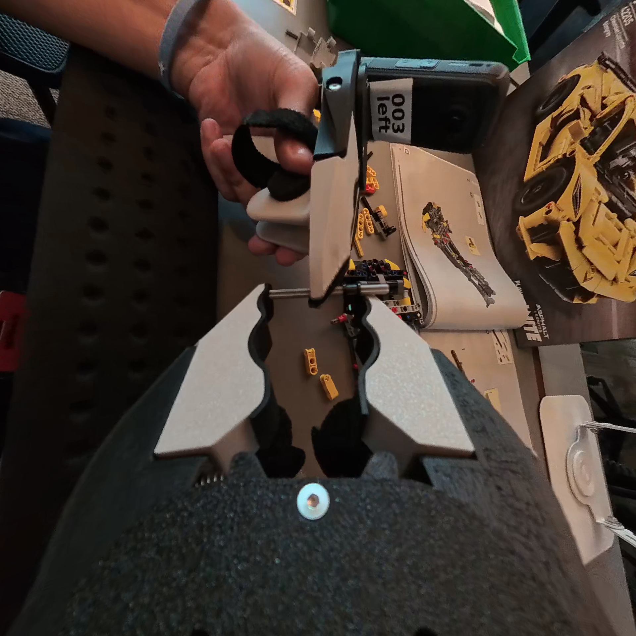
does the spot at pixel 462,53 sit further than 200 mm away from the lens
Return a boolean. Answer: true
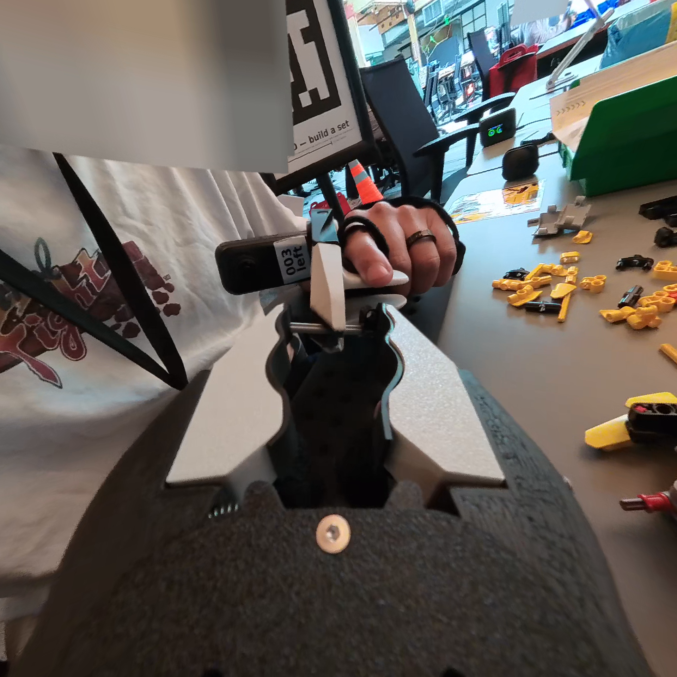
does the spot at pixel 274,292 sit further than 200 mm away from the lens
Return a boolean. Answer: true
